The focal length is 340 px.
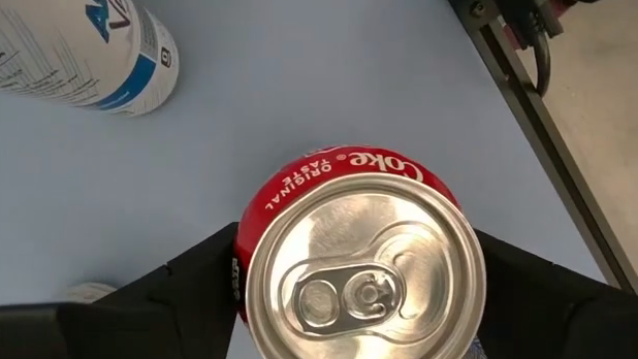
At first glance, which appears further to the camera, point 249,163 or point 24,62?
point 249,163

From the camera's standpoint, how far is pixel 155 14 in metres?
0.175

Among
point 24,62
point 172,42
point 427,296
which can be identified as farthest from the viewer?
point 172,42

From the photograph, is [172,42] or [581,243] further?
[581,243]

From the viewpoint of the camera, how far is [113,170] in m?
0.180

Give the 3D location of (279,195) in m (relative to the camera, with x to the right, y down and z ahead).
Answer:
(-0.009, 0.004, 0.074)

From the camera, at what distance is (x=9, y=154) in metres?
0.175

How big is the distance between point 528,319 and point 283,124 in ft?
0.473

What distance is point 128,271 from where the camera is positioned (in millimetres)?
185

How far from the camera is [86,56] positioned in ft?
0.353

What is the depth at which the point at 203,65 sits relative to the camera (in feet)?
0.588

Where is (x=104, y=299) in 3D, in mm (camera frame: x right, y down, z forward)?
(-40, 22, 61)

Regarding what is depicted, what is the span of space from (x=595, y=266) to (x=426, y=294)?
0.661 feet

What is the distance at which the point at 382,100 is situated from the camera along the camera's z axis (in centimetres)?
18.8

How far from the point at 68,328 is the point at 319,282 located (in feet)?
0.140

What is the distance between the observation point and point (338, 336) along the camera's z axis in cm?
7.1

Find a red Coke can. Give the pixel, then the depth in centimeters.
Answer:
[361, 270], 7.0 centimeters

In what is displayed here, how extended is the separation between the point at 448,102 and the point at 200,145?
14.1 centimetres
